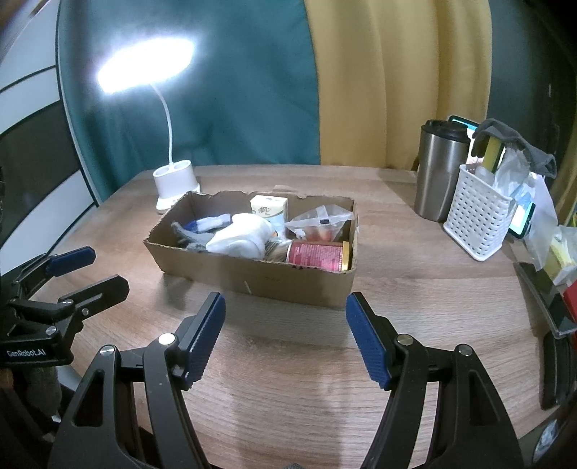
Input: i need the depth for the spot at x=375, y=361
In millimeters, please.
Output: The distance from the camera to the spot at x=375, y=361 is 72 mm.
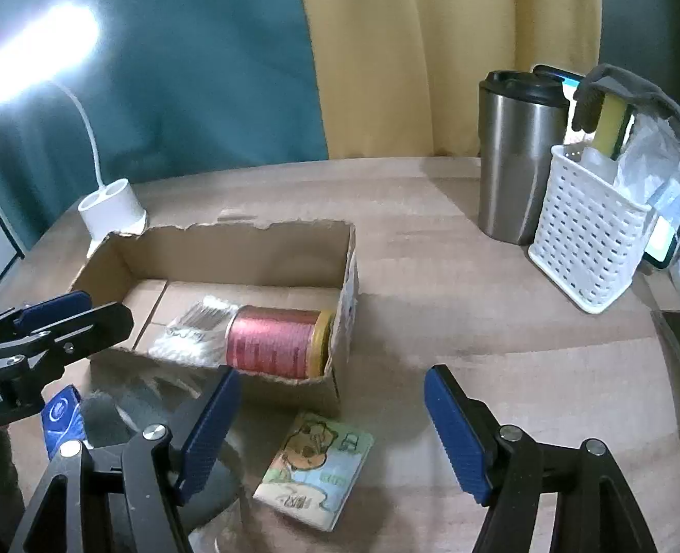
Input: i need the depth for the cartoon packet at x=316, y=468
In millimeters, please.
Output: The distance from the camera to the cartoon packet at x=316, y=468 is 151 mm.
